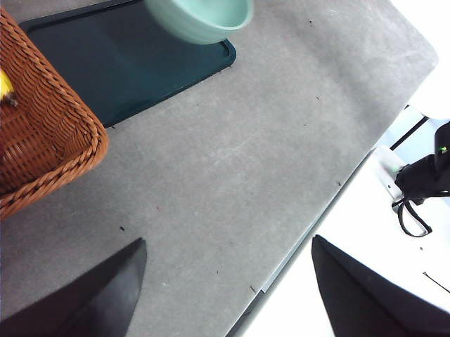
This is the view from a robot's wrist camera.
To centre the basket near <53, 140> by trimming the frame, which side should I trim, right or left? -> Right
From the middle of the image, which direction, left or right, should a sideways sweep go so that it reaches the border having never met the tray near <119, 60>? -> Right
